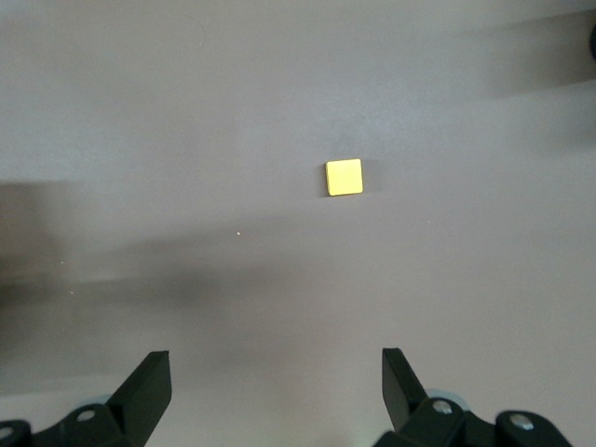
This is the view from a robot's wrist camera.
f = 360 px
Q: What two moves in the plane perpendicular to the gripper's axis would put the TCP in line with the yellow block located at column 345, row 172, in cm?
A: Right: 8.0 cm and up: 9.3 cm
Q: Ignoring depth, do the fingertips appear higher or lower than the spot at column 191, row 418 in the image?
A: Higher
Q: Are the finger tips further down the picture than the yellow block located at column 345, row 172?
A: Yes
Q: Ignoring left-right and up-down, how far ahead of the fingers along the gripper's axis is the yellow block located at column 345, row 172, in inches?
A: 14.8 in
